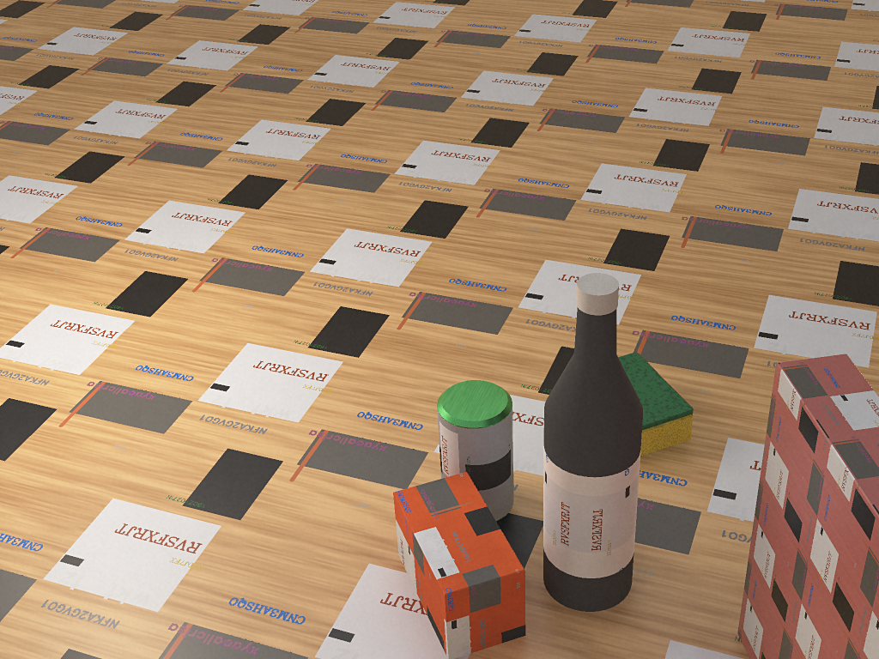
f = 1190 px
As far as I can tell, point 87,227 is 157.9 cm from the camera.
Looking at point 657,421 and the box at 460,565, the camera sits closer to the box at 460,565.
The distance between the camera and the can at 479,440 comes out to 102.6 cm.
